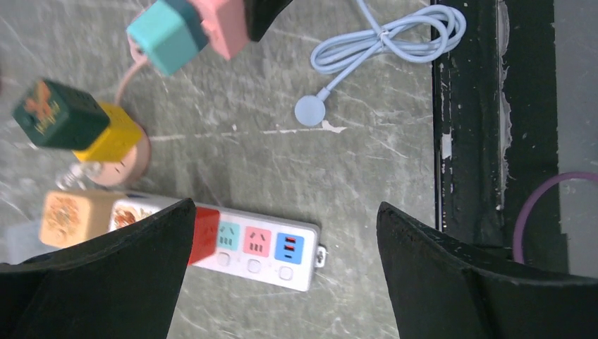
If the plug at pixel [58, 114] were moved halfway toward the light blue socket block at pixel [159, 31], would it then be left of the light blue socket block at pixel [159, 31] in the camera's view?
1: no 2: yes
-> 2
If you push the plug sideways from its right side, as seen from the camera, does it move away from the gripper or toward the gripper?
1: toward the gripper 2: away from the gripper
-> 2
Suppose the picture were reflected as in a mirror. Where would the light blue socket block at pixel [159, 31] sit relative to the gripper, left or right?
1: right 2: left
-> 1
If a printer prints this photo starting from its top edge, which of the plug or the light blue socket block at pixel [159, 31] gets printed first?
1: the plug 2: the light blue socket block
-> 2
